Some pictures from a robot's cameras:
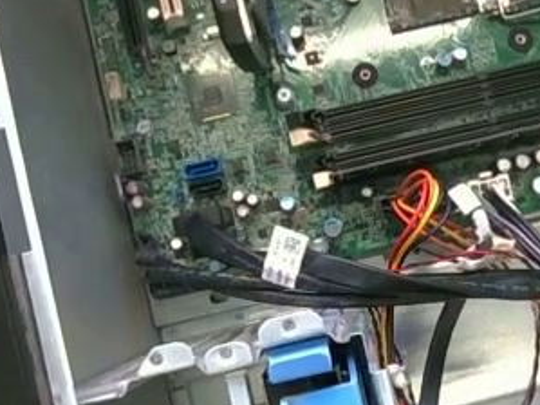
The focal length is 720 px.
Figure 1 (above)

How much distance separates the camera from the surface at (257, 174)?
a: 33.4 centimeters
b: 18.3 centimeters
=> a
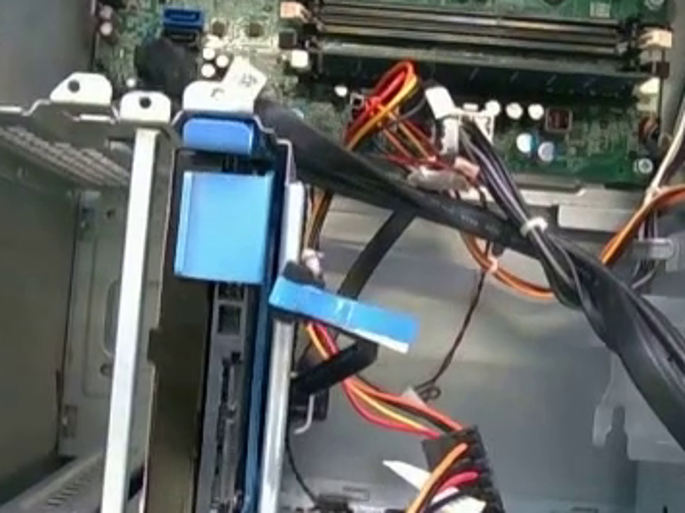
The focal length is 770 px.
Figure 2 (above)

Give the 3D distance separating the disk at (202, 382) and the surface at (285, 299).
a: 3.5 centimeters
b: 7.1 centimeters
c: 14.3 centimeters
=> a
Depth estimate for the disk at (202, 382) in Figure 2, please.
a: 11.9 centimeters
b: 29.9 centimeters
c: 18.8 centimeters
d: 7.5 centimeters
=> c
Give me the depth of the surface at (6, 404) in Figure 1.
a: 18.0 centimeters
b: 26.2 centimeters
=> a
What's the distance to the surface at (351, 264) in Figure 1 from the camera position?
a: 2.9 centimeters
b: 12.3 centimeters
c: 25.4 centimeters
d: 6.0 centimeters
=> c
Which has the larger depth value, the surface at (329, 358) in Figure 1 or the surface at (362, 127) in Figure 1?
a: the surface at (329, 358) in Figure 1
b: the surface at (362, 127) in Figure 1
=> b
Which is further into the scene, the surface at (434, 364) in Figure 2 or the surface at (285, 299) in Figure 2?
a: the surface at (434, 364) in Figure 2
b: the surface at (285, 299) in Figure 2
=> a
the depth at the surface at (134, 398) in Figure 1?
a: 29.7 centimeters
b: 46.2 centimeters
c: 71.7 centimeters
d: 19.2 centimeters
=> a
